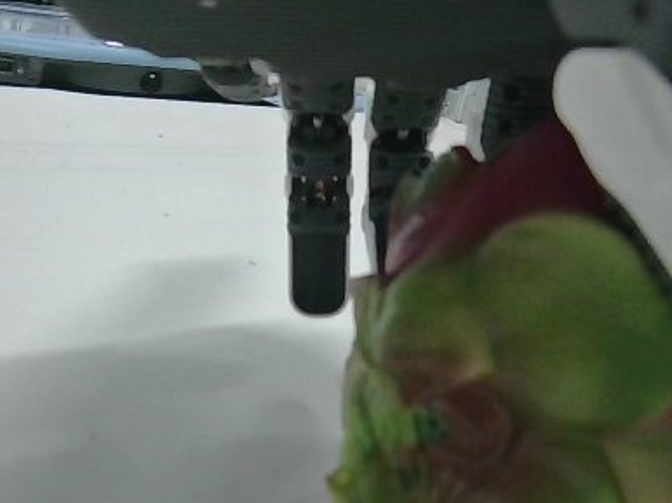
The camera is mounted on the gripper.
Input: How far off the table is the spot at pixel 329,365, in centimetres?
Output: 0.0 centimeters.
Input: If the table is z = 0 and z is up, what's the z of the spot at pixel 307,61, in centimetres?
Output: 10.2 centimeters.
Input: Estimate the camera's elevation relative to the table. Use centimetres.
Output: 11.5 centimeters.
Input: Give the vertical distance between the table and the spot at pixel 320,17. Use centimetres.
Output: 10.8 centimeters.
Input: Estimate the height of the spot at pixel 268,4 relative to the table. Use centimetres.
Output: 10.8 centimeters.
